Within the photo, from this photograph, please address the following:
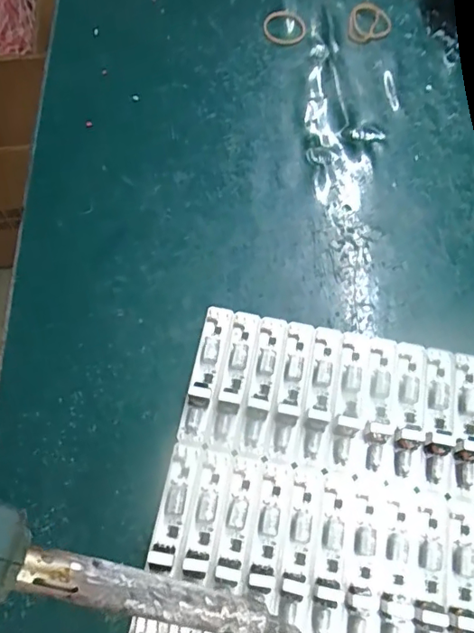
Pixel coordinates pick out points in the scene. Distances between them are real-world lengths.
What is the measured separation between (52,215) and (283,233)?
13.8 cm

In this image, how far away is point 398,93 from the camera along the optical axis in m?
0.347

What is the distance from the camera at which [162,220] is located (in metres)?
0.311

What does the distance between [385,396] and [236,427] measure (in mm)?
78

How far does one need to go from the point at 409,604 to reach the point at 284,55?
33.9 cm

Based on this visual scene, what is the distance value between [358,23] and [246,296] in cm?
22.8

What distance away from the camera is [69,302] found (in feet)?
0.951

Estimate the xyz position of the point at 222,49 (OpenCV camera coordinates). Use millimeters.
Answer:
(-10, -189, 367)

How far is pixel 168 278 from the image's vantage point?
0.297m

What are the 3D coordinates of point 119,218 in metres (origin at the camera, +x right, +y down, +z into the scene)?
(-0.071, -0.059, 0.312)

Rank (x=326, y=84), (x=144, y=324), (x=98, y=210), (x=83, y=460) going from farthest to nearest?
1. (x=326, y=84)
2. (x=98, y=210)
3. (x=144, y=324)
4. (x=83, y=460)

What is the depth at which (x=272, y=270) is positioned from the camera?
0.973 ft

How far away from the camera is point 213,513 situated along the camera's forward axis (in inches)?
9.40

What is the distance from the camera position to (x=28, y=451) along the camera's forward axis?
25.7cm

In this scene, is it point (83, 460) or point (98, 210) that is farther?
point (98, 210)

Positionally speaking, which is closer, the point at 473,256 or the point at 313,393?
the point at 313,393

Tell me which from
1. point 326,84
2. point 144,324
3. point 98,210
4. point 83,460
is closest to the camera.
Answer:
point 83,460

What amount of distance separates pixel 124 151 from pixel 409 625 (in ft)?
0.984

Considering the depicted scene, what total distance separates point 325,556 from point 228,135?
250 mm

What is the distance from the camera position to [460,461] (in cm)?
25.1

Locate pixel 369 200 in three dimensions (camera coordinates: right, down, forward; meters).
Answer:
(0.081, -0.070, 0.315)

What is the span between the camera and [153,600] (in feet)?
0.504
